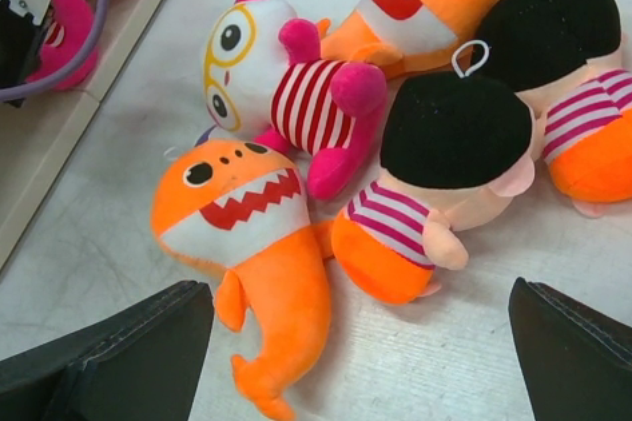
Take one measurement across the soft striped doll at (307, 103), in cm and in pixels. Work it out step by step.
True size ≈ 16.5 cm
Opposite edges: (212, 32), (368, 149)
Size in pixels = sqrt((368 - 212)^2 + (149 - 32)^2) = 195 px
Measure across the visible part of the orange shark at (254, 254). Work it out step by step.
True size ≈ 18.7 cm
Opposite edges: (197, 147), (313, 363)
Size in pixels = sqrt((313 - 197)^2 + (363 - 147)^2) = 245 px
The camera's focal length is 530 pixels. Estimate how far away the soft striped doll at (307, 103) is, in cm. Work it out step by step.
Distance from the camera = focal length * true size / size in pixels = 530 * 16.5 / 195 = 44.8 cm
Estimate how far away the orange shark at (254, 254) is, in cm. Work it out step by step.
Distance from the camera = focal length * true size / size in pixels = 530 * 18.7 / 245 = 40.5 cm
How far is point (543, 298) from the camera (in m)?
0.124
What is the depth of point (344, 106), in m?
0.410
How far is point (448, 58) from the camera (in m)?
0.429
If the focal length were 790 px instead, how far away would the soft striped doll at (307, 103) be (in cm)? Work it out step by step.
Distance from the camera = focal length * true size / size in pixels = 790 * 16.5 / 195 = 66.8 cm
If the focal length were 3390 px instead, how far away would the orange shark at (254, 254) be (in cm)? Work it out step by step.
Distance from the camera = focal length * true size / size in pixels = 3390 * 18.7 / 245 = 258.7 cm
